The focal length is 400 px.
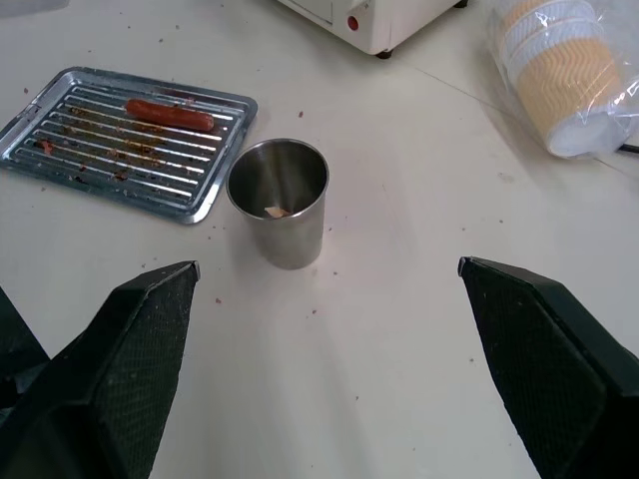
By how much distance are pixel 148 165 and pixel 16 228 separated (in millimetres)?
129

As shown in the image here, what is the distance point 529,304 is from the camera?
7.3cm

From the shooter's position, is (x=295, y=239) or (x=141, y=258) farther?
(x=141, y=258)

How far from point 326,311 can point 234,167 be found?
0.121 m

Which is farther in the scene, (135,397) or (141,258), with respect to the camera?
(141,258)

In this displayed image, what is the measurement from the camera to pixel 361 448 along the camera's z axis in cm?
24.4

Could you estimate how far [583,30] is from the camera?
0.990 ft

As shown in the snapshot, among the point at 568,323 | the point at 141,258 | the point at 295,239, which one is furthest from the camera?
the point at 141,258

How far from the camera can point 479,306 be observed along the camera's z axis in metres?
0.095

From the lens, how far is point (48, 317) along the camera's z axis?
300 mm

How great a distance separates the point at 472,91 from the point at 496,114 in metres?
0.034

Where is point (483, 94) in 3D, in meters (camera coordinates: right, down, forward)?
(0.163, -0.136, 0.371)

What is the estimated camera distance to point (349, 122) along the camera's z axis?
0.365 meters

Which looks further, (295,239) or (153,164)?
(153,164)

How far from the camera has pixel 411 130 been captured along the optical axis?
0.357 metres

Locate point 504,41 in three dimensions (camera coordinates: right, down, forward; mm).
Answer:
(169, -173, 342)

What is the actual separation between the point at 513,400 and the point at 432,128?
0.317 meters

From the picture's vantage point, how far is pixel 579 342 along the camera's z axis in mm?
62

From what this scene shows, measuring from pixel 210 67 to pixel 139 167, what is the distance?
140 millimetres

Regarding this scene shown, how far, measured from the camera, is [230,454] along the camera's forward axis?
0.247 meters

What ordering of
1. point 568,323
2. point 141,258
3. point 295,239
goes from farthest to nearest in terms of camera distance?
point 141,258, point 295,239, point 568,323

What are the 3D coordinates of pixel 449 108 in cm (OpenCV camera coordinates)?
(12.9, -12.1, 36.7)

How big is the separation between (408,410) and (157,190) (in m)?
0.259
